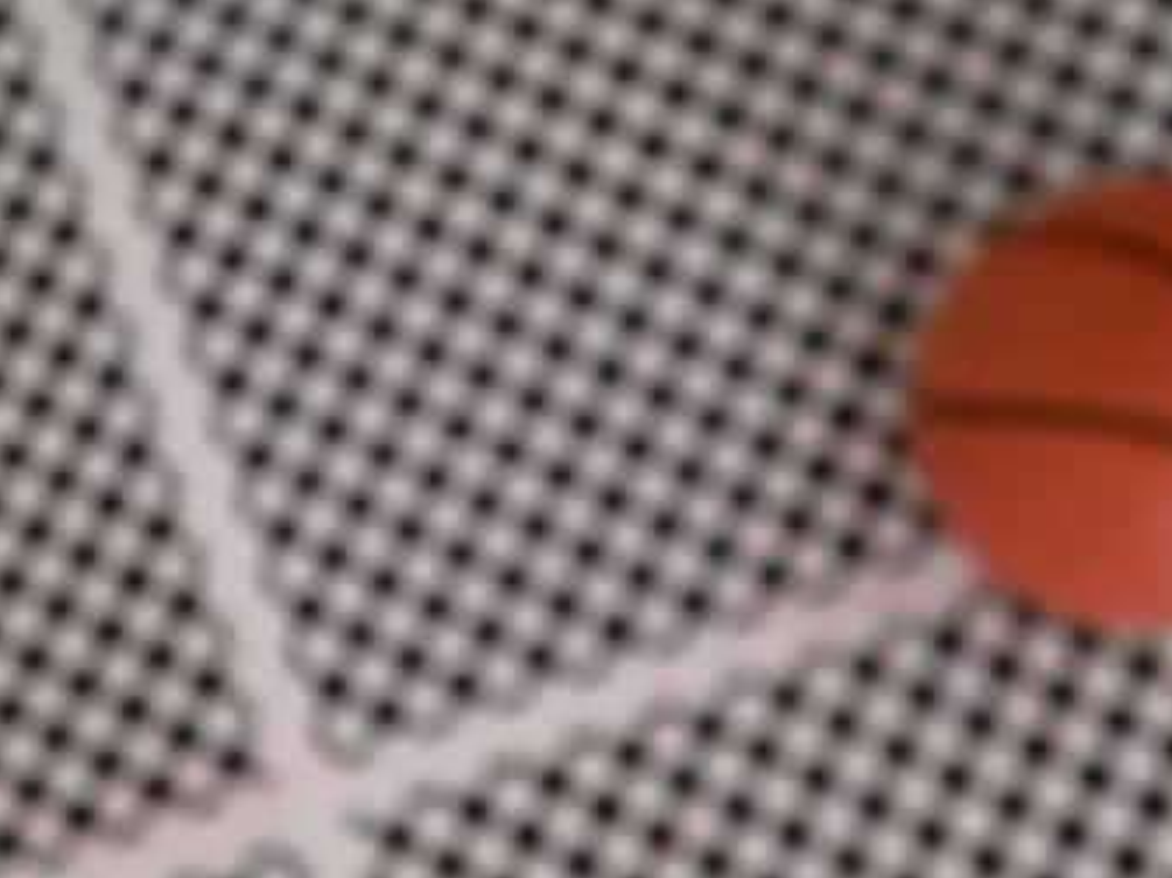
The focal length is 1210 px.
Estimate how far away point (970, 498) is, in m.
0.156
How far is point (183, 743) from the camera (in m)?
0.205
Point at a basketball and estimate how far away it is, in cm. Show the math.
Pixel: (1163, 404)
Edges: (1168, 176), (1168, 624)
Span in the image = 624 − 176 = 448 px
True span ≈ 5.6 cm
Distance = focal length × true span / span in the image = 1210 × 5.6 / 448 = 15.1 cm
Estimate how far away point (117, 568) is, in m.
0.205
